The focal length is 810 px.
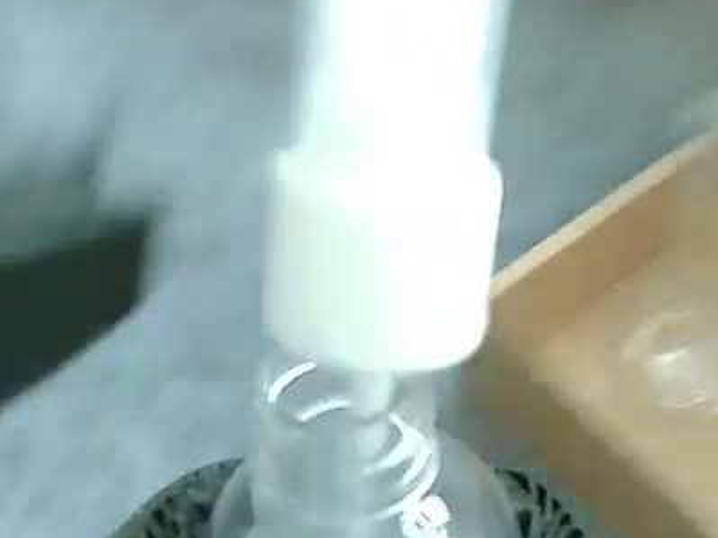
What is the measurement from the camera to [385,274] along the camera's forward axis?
0.215 feet

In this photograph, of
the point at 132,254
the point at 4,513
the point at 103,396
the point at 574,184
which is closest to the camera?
the point at 132,254

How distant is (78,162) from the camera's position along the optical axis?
313 millimetres

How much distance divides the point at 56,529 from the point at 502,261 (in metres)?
0.157

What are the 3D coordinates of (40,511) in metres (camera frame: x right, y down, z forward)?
(-0.087, 0.067, 0.223)

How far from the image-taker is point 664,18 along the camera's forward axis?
35.3 cm

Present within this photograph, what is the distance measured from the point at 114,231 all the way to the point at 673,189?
188 mm

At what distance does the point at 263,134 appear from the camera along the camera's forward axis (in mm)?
318

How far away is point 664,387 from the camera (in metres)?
0.234

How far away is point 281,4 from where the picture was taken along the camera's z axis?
1.227 ft

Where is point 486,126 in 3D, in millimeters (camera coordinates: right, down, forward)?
(49, -54, 314)

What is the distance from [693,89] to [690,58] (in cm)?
1.9

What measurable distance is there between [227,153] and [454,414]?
139 mm

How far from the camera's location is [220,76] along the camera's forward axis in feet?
1.123

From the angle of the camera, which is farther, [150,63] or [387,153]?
[150,63]

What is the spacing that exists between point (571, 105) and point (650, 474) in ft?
0.595

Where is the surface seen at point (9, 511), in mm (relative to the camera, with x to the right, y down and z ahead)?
(-95, 67, 223)

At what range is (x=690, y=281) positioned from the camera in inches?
10.18

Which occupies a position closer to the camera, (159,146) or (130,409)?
(130,409)

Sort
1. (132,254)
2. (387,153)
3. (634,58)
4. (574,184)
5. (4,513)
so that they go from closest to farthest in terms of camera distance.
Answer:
(387,153), (132,254), (4,513), (574,184), (634,58)

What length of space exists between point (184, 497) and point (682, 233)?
0.698 ft

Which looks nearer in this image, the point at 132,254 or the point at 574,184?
the point at 132,254

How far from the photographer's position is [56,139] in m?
0.322
